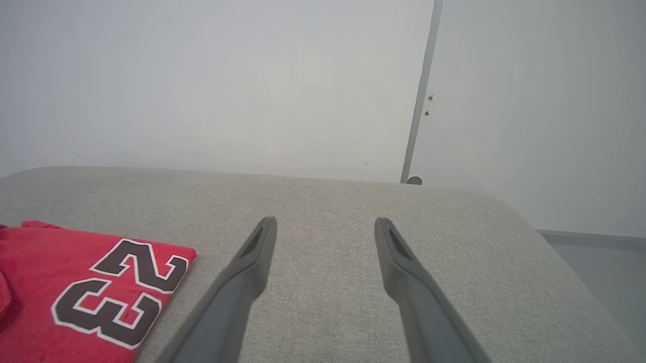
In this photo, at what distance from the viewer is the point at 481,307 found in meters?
0.25

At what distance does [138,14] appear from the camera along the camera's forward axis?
0.54 m

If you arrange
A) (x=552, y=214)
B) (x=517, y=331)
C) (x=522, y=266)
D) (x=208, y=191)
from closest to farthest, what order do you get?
(x=517, y=331)
(x=522, y=266)
(x=208, y=191)
(x=552, y=214)

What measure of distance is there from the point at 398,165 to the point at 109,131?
0.81m

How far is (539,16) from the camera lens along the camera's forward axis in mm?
575

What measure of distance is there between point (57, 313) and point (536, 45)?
96.4 cm

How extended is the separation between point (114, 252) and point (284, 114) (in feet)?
1.53

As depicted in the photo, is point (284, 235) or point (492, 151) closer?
point (284, 235)

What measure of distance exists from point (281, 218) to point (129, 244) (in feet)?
0.58

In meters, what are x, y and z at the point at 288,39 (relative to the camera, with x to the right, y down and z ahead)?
(-0.075, -0.315, 0.556)

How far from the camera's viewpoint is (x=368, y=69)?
0.57 m

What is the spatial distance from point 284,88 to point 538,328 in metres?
0.60

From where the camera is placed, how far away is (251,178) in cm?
46.9

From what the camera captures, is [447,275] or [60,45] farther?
[60,45]

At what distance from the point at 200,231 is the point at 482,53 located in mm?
743

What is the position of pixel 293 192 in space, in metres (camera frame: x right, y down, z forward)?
(-0.048, 0.022, 0.421)

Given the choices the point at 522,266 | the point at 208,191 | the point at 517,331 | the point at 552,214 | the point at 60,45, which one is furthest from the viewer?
the point at 552,214

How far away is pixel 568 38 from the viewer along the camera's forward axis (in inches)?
23.27

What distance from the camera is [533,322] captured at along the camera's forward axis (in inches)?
9.41

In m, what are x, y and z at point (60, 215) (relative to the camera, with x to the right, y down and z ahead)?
(-0.396, 0.053, 0.362)

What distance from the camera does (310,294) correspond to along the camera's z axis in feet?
0.83

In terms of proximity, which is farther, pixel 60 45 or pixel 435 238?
pixel 60 45

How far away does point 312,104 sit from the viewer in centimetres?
61.8
